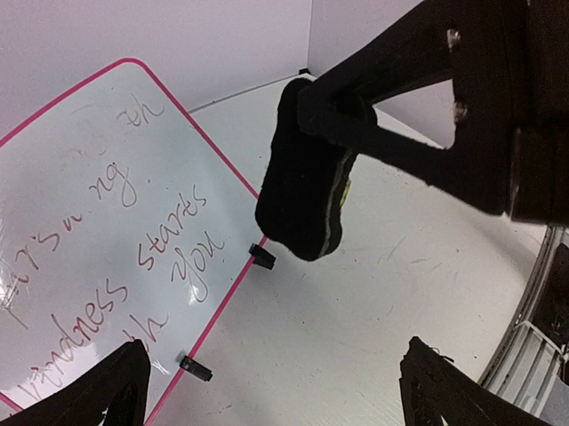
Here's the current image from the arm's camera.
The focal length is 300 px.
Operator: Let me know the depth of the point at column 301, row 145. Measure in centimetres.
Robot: 11.5 cm.
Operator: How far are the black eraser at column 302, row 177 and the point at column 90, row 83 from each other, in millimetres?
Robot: My estimate is 273 mm.
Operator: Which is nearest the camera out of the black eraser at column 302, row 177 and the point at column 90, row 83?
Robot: The black eraser at column 302, row 177, by the look of it.
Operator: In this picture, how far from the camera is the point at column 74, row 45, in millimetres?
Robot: About 412 mm.
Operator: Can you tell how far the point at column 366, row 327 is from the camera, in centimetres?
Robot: It's 32.3 cm away.
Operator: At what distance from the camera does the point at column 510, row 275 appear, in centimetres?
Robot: That's 36.0 cm.
